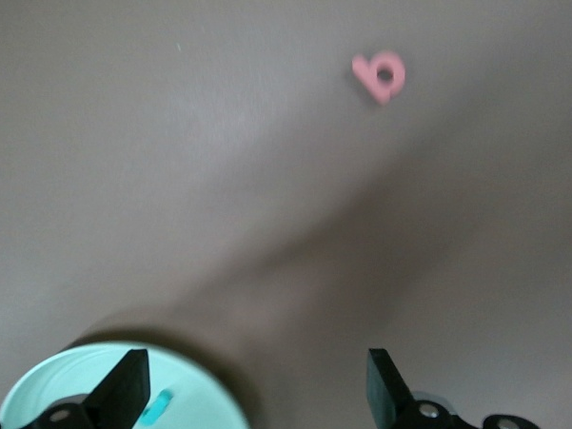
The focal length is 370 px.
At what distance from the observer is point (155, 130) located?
0.248 meters

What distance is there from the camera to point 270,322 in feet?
0.916

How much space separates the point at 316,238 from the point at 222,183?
0.077 metres

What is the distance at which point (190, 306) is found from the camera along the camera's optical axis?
0.277m

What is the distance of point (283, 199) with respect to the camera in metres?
0.258

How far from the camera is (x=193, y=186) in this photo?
257mm

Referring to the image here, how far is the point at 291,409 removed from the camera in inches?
11.65

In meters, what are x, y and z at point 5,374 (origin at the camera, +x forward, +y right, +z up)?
(0.292, -0.227, -0.129)

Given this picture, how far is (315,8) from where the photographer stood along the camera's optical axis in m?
0.231

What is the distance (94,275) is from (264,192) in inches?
5.59

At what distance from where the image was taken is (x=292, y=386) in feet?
0.955

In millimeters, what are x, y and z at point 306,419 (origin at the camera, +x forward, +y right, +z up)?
(298, 17, -168)

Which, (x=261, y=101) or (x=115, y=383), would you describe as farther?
(x=261, y=101)

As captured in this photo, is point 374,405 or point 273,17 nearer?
point 374,405

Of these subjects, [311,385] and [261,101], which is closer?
[261,101]

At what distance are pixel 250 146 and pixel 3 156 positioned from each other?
0.173 metres

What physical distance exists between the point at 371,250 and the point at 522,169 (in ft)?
0.379

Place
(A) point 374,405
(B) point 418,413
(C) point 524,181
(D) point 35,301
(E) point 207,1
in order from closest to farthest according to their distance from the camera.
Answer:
(B) point 418,413 → (A) point 374,405 → (E) point 207,1 → (C) point 524,181 → (D) point 35,301

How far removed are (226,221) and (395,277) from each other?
0.129 meters

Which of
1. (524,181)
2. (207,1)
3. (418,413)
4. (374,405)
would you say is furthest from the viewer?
(524,181)

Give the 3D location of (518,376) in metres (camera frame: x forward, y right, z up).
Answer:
(0.287, 0.182, -0.127)

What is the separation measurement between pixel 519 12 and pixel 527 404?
289 mm

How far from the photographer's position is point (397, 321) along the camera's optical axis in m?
0.278
